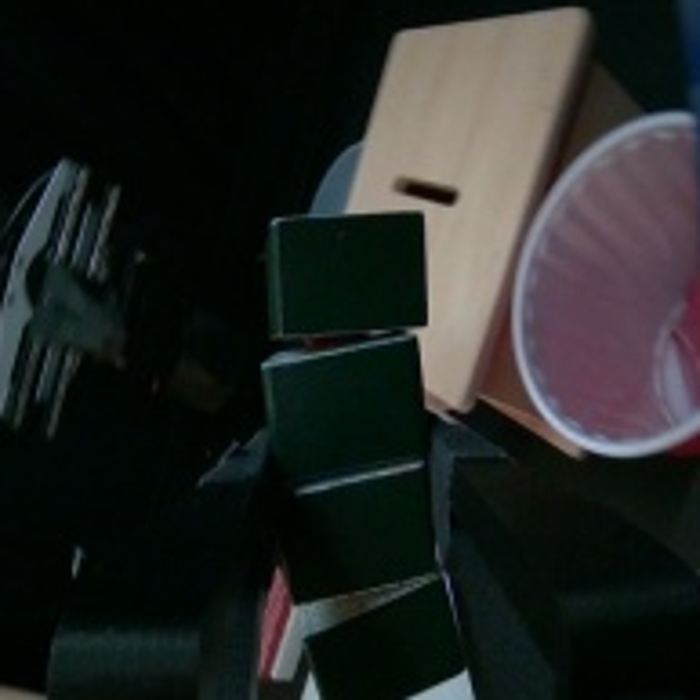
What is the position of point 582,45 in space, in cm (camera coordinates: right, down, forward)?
(10.4, -10.2, 26.3)

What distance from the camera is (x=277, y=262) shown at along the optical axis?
129mm

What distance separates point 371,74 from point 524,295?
16.02 inches

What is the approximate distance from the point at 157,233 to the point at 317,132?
268mm

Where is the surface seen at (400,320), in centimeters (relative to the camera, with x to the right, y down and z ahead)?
(1.2, -0.5, 13.1)

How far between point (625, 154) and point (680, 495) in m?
0.141

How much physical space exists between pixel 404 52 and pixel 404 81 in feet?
0.056

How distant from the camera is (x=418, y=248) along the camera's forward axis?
0.431 feet

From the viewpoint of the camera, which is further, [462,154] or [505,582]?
[462,154]

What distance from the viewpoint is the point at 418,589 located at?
0.130 meters

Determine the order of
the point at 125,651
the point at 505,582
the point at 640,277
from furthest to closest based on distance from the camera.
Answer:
the point at 640,277 → the point at 505,582 → the point at 125,651

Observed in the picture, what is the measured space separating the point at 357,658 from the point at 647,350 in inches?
8.68

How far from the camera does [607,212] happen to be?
24.4 cm

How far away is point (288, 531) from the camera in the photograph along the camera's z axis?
0.126 meters

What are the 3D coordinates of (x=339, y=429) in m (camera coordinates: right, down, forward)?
(-0.003, 0.014, 0.128)

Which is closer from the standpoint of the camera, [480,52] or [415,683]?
[415,683]

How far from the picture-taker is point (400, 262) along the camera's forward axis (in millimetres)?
131

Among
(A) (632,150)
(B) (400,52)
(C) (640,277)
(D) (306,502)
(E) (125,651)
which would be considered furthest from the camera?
(B) (400,52)

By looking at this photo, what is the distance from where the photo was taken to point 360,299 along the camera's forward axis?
130mm

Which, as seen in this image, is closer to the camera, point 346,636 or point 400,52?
point 346,636

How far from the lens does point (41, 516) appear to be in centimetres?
75.9

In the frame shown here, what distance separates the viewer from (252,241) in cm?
70.4

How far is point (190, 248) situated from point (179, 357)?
0.226 meters
